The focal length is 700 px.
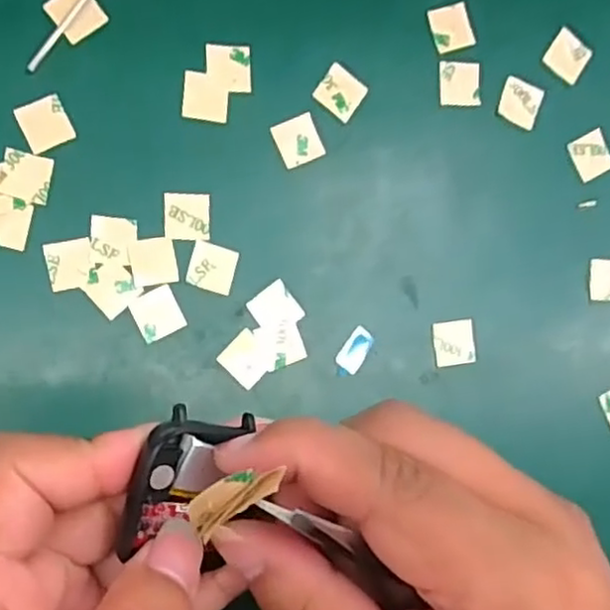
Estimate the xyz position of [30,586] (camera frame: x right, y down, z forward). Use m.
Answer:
(-0.064, 0.066, 0.145)

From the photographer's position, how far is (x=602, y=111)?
0.996 feet

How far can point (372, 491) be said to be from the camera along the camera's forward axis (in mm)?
160

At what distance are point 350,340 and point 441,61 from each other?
106mm

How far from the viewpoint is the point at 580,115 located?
0.987 feet

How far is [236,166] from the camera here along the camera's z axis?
0.812ft

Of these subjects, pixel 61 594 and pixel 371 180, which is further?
pixel 371 180

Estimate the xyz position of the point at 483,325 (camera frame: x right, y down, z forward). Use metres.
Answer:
(0.061, 0.011, 0.272)

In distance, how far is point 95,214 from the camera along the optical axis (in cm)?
22.5

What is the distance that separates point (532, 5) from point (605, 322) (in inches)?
4.69

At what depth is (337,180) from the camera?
262 mm

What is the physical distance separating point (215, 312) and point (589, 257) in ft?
0.474

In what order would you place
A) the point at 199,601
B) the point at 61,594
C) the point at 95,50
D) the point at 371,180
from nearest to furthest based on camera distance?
the point at 61,594 → the point at 199,601 → the point at 95,50 → the point at 371,180

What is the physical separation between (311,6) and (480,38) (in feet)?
0.213

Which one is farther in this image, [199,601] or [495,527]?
[199,601]

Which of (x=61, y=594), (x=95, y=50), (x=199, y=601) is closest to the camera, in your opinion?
(x=61, y=594)

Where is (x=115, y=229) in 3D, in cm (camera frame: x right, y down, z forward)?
(-6.3, -2.3, 22.7)

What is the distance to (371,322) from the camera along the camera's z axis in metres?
0.256

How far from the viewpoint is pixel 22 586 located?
14.3cm

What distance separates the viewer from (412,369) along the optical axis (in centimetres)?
25.8

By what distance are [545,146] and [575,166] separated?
0.014 meters

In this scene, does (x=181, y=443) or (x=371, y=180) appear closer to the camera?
(x=181, y=443)

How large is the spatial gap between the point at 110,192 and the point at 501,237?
0.467 feet
